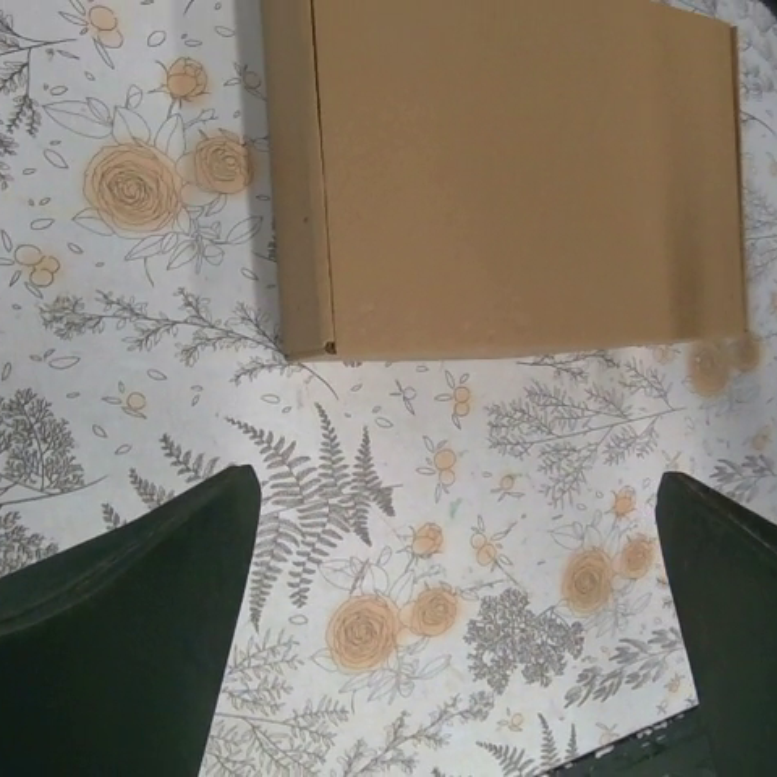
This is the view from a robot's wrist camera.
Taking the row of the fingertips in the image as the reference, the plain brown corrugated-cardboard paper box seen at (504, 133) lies above it.
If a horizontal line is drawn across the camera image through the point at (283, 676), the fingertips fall above it.
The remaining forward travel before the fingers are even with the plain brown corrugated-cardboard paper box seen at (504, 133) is 0.22 m.
